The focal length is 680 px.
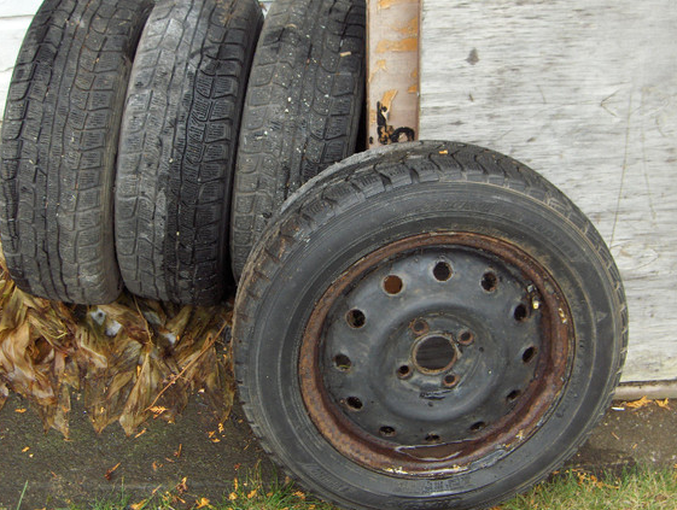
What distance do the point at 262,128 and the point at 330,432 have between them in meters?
1.12

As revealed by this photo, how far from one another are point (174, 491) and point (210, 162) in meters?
1.29

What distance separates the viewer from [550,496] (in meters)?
2.59

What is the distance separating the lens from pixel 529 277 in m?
2.19

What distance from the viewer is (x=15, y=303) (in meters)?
3.27

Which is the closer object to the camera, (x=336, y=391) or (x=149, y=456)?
(x=336, y=391)

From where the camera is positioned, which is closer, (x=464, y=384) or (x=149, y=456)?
(x=464, y=384)

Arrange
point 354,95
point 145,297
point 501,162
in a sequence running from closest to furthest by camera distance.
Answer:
point 501,162, point 354,95, point 145,297

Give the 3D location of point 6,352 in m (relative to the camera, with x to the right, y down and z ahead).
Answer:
(-1.53, 0.45, 3.11)

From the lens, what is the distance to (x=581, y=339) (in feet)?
7.30

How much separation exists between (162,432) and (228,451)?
0.31 meters

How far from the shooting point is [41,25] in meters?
2.74

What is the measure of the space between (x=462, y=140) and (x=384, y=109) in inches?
12.1

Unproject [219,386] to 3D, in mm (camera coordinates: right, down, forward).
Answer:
(-534, 588, 3026)

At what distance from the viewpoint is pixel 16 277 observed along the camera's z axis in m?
2.88

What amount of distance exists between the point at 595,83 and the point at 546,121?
20cm

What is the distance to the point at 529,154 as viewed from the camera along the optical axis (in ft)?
8.14

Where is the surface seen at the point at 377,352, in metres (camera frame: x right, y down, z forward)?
(0.12, 0.32, 2.20)

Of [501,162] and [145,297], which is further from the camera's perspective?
[145,297]

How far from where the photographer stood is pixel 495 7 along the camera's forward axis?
228 centimetres

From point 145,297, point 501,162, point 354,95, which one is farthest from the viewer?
point 145,297

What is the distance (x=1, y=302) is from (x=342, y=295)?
200 centimetres

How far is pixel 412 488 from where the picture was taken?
7.58 ft
